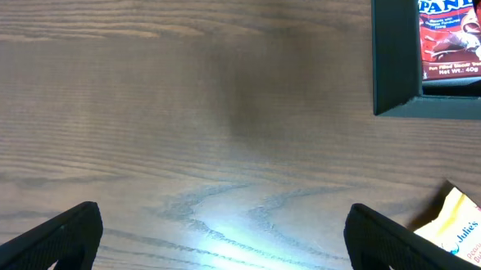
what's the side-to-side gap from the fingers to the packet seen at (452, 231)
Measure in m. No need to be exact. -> Right 0.22 m
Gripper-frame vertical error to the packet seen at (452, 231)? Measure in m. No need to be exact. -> Down 0.13 m
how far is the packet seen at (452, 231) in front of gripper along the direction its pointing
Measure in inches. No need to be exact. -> Roughly 4 in
